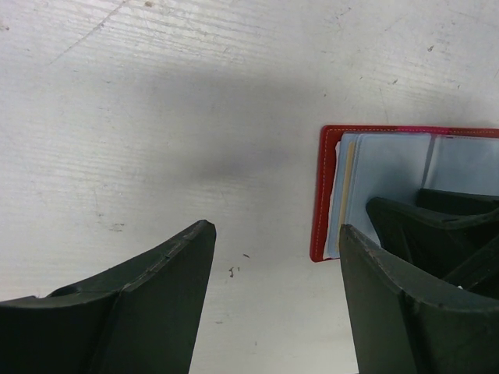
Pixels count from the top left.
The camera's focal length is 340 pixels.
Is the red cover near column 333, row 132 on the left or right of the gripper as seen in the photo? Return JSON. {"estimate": "right"}
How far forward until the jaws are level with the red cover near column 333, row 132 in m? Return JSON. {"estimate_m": 0.10}
